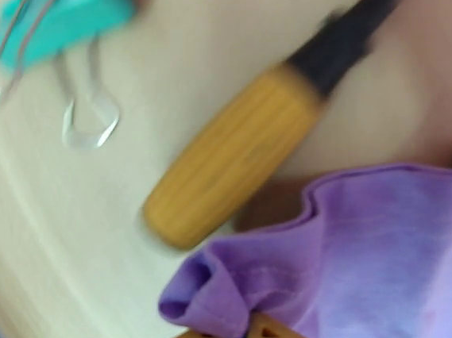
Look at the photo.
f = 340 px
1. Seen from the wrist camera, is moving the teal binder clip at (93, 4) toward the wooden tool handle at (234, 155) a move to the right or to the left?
Right
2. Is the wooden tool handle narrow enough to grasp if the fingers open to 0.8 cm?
No
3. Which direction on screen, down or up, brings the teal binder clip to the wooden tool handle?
Down
